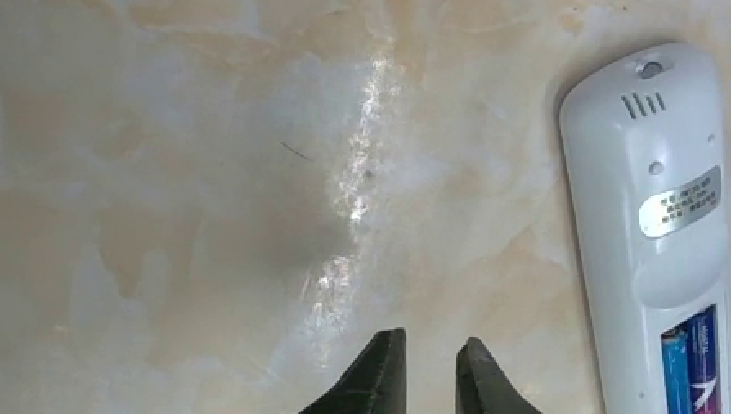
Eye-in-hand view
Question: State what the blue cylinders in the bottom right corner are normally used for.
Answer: Powering small electronic devices

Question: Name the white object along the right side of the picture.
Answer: A remote control

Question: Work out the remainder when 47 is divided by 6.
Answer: 5

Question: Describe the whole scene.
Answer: A white remote control lies face down on a glossy beige, marble-patterned surface, with its battery compartment open and batteries showing. Two dark gripper fingers reach in from the bottom edge, and a streak of reflected light runs down the middle of the surface.

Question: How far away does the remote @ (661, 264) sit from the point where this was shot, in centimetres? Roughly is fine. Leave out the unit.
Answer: 18

